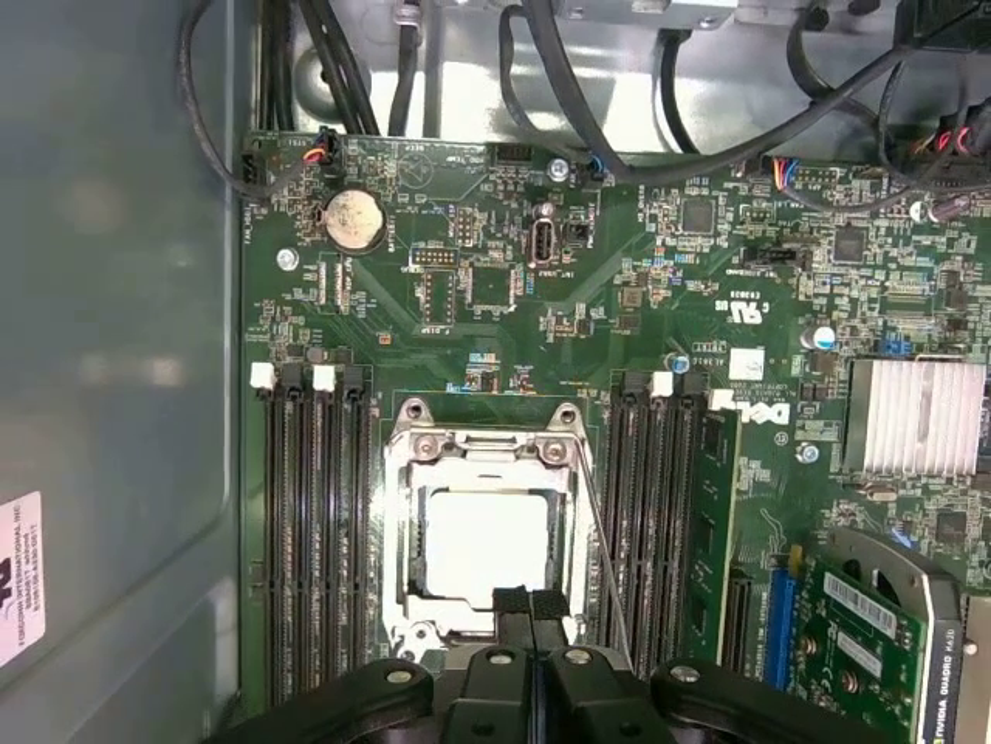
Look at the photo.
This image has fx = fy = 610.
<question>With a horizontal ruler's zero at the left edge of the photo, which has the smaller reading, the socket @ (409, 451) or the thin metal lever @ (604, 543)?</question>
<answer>the socket</answer>
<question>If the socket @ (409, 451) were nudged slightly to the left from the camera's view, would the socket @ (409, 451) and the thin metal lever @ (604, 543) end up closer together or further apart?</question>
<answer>further apart</answer>
